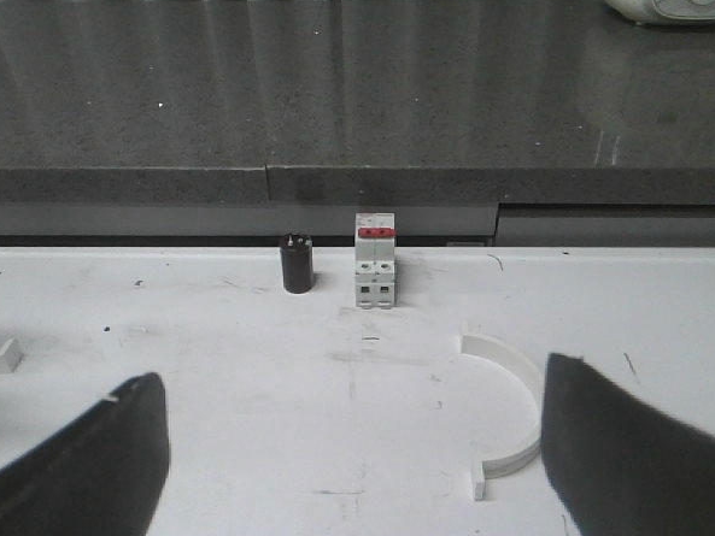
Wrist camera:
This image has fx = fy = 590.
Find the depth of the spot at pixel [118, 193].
576mm

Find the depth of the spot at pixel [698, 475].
76mm

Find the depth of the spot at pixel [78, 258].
607mm

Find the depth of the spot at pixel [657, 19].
843mm

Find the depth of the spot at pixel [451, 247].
611mm

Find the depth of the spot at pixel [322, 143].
591mm

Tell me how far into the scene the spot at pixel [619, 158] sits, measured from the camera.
553mm

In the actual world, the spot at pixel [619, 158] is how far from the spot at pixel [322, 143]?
280mm

